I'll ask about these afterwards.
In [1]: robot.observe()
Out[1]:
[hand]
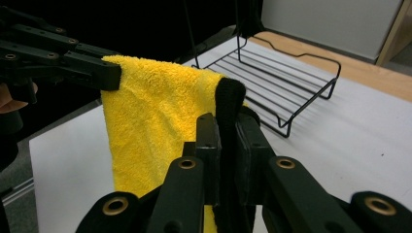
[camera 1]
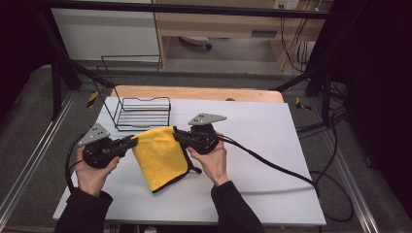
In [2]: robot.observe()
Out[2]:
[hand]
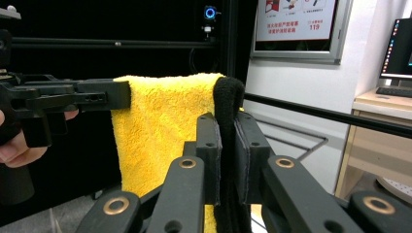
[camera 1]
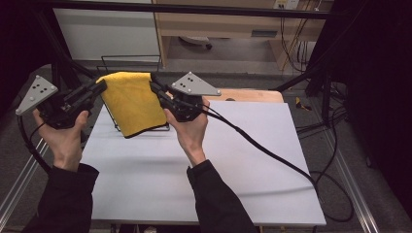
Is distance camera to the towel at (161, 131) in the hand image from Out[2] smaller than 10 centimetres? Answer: Nope
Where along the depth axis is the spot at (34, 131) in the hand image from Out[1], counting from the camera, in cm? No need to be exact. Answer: That's 139 centimetres.
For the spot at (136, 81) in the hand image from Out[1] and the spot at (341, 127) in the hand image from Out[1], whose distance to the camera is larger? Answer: The farther one is the spot at (341, 127) in the hand image from Out[1].
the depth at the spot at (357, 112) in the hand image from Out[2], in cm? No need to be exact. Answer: The camera is 116 centimetres from the spot at (357, 112) in the hand image from Out[2].
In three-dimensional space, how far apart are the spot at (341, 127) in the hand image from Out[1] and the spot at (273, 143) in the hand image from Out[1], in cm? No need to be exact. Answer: Just about 10 centimetres.
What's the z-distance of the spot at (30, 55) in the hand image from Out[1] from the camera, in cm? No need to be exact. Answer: 14 centimetres.
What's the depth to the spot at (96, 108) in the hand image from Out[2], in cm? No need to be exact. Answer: 17 centimetres.
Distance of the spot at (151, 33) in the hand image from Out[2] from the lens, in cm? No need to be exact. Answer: Roughly 120 centimetres.
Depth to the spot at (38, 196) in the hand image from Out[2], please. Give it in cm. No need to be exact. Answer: Looks like 123 centimetres.
